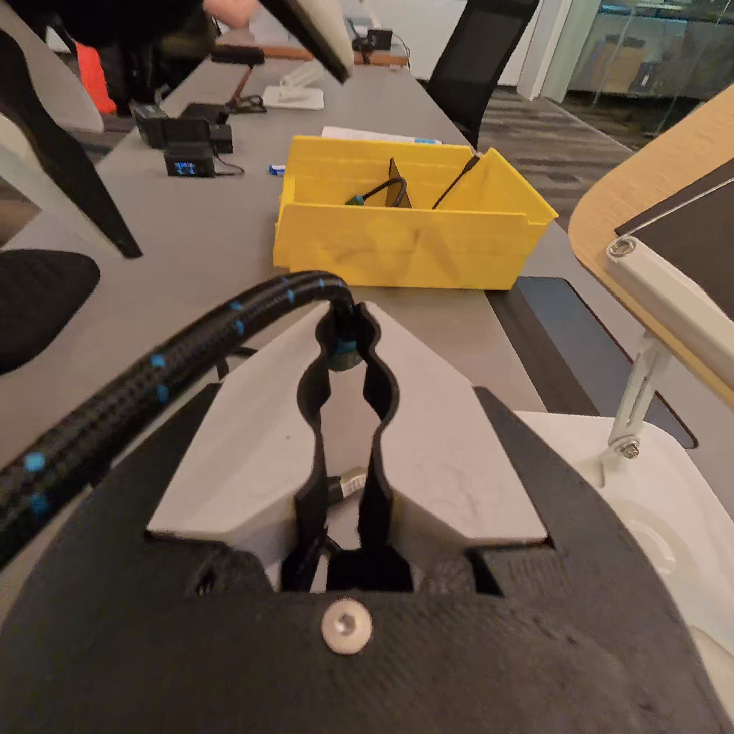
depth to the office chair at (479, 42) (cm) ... 137.6
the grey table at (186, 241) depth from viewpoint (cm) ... 50.5
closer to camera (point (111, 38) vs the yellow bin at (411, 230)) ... point (111, 38)
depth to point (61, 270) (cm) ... 40.5
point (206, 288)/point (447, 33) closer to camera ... point (206, 288)
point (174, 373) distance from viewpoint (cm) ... 6.4
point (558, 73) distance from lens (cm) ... 437.2
